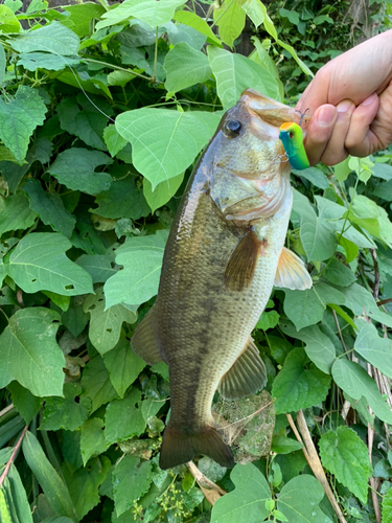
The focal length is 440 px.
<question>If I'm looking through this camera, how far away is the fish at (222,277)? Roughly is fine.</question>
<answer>0.41 m</answer>
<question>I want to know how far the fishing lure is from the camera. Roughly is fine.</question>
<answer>0.38 m</answer>
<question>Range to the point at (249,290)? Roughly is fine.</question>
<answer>0.41 m</answer>
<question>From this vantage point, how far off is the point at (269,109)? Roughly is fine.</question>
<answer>0.40 m</answer>
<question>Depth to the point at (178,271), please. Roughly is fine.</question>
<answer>0.41 m</answer>
